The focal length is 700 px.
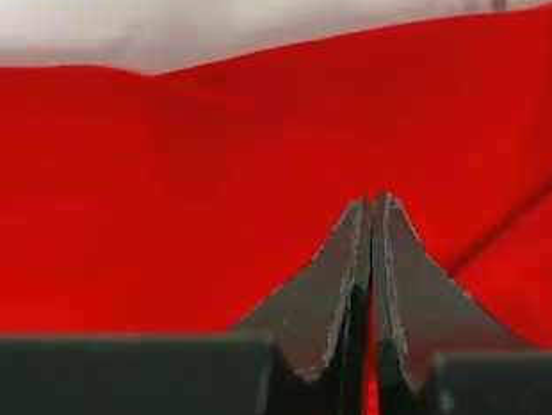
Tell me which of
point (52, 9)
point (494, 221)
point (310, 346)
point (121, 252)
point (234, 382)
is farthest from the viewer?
point (494, 221)

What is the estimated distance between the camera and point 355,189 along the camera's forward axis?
0.222 metres

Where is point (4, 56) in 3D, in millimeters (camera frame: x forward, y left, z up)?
(190, 70, 40)

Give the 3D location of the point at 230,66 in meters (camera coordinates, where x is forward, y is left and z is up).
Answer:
(0.203, 0.013, 0.041)

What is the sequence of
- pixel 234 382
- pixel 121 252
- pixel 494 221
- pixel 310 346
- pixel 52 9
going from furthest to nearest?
pixel 494 221, pixel 121 252, pixel 52 9, pixel 310 346, pixel 234 382

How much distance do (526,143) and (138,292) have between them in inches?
5.31

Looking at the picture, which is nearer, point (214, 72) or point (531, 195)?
point (214, 72)

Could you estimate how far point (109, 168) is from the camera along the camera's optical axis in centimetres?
20.1

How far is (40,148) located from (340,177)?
86 millimetres

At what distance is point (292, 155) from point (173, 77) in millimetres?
43

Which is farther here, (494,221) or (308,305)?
(494,221)

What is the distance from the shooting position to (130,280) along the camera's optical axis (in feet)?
0.697

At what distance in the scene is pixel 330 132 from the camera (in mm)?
214

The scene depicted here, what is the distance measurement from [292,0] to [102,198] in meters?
0.079

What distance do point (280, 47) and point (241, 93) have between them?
1.9 cm

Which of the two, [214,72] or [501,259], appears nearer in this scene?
[214,72]

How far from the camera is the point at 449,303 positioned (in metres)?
0.088

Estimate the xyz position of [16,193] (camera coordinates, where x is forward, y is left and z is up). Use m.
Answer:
(0.196, 0.068, 0.004)

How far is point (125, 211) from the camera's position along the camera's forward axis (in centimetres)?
20.6

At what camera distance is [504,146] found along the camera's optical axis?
230 mm

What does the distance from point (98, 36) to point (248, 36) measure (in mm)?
42

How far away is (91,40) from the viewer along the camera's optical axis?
0.637ft

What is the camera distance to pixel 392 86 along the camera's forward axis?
0.706 ft
